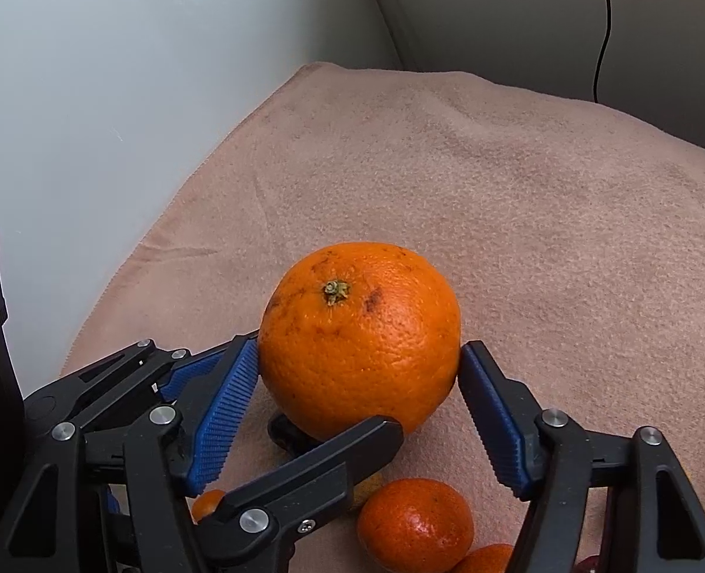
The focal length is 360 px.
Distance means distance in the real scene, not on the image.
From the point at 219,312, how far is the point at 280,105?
0.653 ft

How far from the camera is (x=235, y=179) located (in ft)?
0.883

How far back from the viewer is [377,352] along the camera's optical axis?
0.098 metres

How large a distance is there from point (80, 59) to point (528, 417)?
32.1 cm

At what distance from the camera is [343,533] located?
5.09 inches

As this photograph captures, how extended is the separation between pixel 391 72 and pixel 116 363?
0.924ft

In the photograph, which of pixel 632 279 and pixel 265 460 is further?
pixel 265 460

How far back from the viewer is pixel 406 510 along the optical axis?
100 mm

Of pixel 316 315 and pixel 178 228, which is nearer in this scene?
pixel 316 315

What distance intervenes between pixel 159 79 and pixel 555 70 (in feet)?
1.217

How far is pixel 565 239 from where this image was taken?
0.484 ft

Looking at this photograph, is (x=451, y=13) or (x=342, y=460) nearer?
(x=342, y=460)

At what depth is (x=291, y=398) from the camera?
0.107 meters

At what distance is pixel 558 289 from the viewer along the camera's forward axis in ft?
0.462

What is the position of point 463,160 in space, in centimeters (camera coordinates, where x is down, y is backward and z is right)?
(-7.1, -19.2, 6.4)

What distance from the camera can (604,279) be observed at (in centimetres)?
13.3

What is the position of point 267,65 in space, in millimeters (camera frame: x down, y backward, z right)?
(-208, -292, -82)

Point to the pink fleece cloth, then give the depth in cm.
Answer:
[558, 209], 15.5 cm
